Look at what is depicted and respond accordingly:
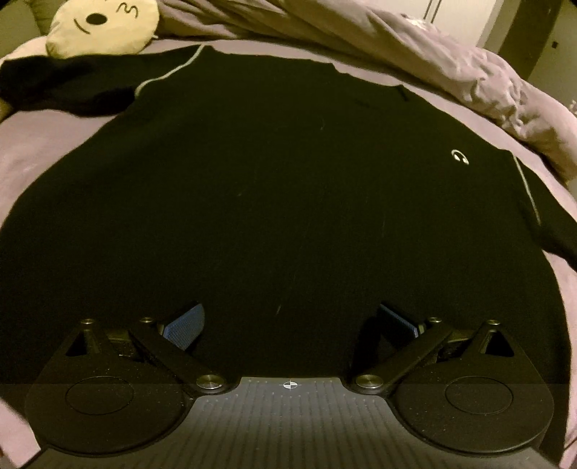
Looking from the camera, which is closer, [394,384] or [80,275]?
[394,384]

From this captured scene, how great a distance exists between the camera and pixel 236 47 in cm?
46.8

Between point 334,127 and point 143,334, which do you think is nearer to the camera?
point 143,334

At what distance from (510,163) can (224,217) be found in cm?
43.2

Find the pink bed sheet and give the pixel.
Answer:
(47, 144)

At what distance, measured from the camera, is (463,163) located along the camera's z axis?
301 millimetres

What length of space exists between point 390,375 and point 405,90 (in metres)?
0.49

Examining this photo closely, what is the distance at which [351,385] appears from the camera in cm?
6.2

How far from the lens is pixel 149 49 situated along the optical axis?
0.42 m

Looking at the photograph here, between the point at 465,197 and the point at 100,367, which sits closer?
the point at 100,367

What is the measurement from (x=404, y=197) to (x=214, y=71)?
1.026 feet

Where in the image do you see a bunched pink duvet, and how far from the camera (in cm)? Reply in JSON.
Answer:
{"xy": [469, 71], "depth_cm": 44.0}

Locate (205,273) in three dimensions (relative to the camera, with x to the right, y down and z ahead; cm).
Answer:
(-5.4, 2.2, 16.3)

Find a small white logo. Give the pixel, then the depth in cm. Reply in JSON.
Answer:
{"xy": [459, 156], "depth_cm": 31.1}

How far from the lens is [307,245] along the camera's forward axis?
0.621 ft

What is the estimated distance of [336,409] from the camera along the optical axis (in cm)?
5.3

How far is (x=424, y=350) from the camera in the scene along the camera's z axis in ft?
0.25

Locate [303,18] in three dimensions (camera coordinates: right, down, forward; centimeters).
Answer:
(2.7, -50.2, 45.8)

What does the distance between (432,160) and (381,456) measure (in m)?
0.33

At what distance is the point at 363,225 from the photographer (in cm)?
21.0
